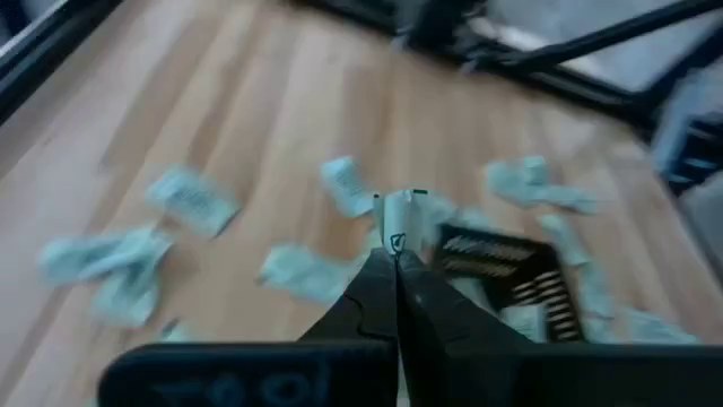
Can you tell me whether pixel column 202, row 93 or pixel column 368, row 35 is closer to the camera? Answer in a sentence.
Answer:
Of pixel column 202, row 93 and pixel column 368, row 35, the one in front from the camera's view is pixel column 202, row 93.
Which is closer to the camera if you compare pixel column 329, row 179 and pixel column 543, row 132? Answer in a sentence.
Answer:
Of pixel column 329, row 179 and pixel column 543, row 132, the camera is closer to pixel column 329, row 179.
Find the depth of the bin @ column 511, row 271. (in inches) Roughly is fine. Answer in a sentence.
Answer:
The estimated depth of the bin @ column 511, row 271 from the camera is 13 inches.
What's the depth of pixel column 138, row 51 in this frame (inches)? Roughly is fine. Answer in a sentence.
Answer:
Pixel column 138, row 51 has a depth from the camera of 14 inches.
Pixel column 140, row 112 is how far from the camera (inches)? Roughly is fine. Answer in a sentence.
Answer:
The estimated depth of pixel column 140, row 112 from the camera is 12 inches.
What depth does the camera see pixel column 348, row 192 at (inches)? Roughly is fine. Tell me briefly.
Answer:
Pixel column 348, row 192 sits 13 inches from the camera.
